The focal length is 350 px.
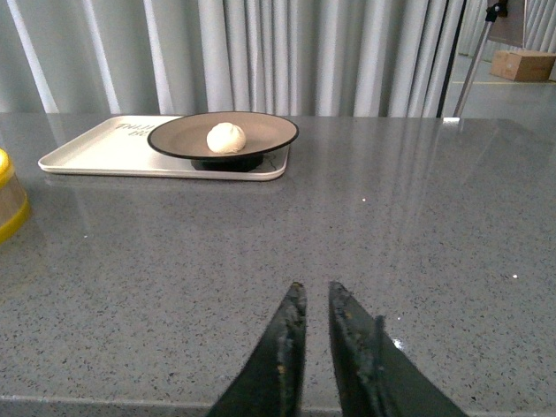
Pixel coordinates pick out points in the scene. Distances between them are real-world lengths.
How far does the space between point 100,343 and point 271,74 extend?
651 mm

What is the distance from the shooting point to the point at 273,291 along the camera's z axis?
0.311m

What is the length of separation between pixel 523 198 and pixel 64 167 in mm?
642

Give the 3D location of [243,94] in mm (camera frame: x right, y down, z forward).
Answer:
(-76, -252, 782)

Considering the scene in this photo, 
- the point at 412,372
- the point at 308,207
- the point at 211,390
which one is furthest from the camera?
the point at 308,207

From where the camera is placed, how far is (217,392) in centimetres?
22.8

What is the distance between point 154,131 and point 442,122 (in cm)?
59.0

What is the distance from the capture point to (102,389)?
23.1 centimetres

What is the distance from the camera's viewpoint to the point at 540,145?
63.2 centimetres

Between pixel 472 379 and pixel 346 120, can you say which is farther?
pixel 346 120

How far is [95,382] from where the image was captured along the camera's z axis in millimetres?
235

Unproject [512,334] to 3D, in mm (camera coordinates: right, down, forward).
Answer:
(180, 97, 266)

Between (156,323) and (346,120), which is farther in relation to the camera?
(346,120)

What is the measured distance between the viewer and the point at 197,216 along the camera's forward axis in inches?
16.64

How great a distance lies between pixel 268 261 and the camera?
1.139ft

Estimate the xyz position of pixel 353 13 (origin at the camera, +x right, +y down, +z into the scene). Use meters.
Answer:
(0.154, -0.400, 0.720)

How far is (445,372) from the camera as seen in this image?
239 mm

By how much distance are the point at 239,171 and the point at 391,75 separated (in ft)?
1.546

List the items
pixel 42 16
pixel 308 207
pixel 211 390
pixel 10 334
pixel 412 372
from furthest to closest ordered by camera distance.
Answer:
pixel 42 16 → pixel 308 207 → pixel 10 334 → pixel 211 390 → pixel 412 372

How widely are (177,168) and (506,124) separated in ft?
2.227

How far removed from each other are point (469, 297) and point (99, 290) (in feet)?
1.071

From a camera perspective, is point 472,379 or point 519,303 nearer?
point 472,379

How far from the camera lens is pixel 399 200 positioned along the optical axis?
458mm
